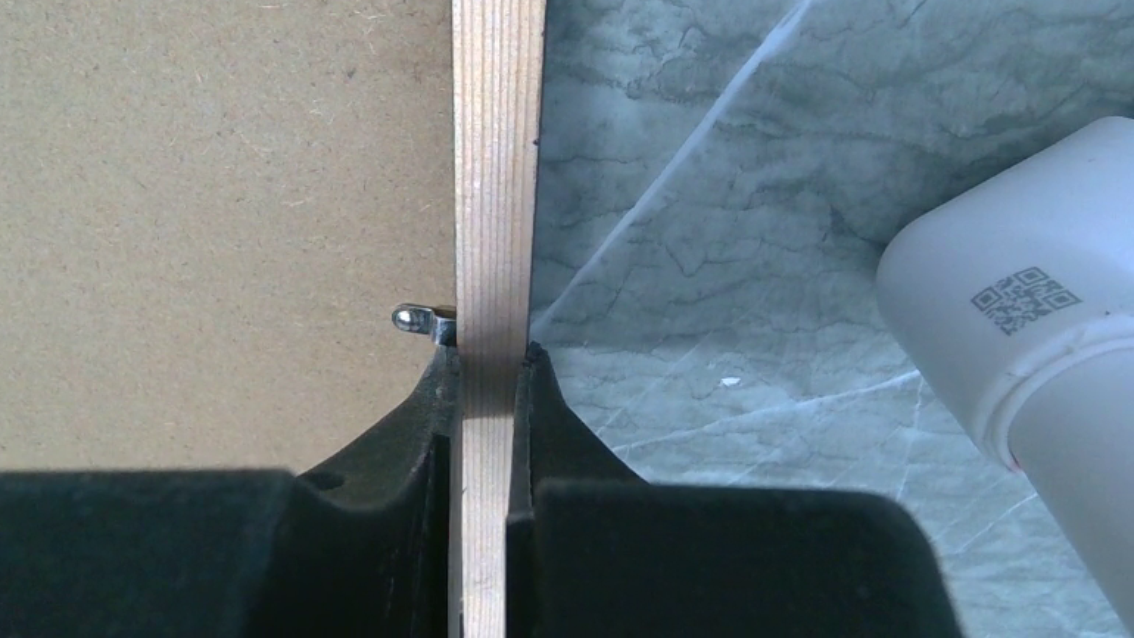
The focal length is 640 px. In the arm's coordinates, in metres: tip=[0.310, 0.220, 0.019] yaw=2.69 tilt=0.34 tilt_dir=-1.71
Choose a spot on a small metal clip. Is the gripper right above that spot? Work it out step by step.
Small metal clip: at (420, 320)
Where the gripper would land: (500, 342)
Error right in the image ≈ -0.018 m
Error up in the image ≈ 0.009 m
Image right, in the arm's axes = (cos(yaw), sin(yaw)) = (cos(2.69), sin(2.69)) = (-0.900, 0.436)
Image up, in the arm's axes = (-sin(yaw), cos(yaw)) = (-0.436, -0.900)
Move = error right × image right + error up × image up = -0.018 × (-0.900, 0.436) + 0.009 × (-0.436, -0.900) = (0.012, -0.016) m
Target = tip + move = (0.310, 0.220) + (0.012, -0.016) = (0.322, 0.204) m
Length of the move = √(0.012² + (-0.016)²) = 0.02000 m
Lined up (within 0.02 m)? 0.02000 ≥ 0.02, so no
